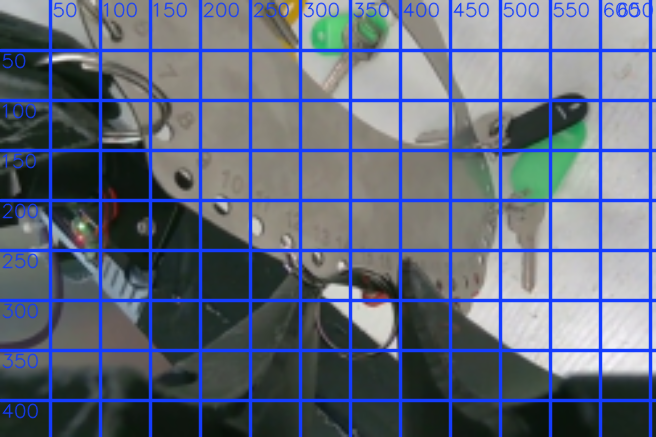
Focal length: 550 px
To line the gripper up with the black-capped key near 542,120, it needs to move 85 mm right.
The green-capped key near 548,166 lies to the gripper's right.
